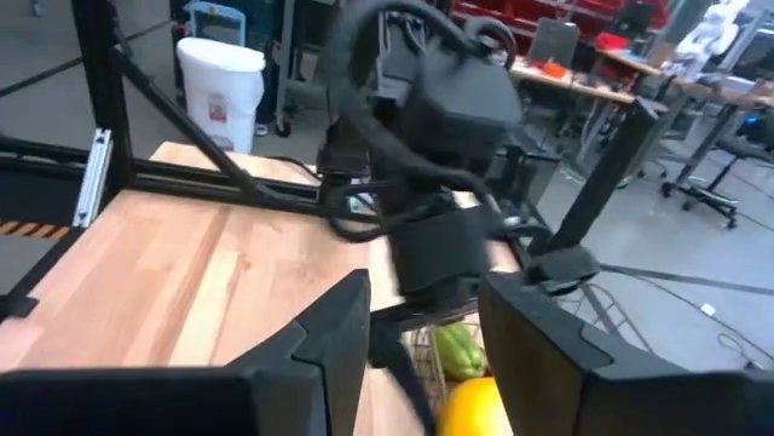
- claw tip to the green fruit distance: 379 millimeters
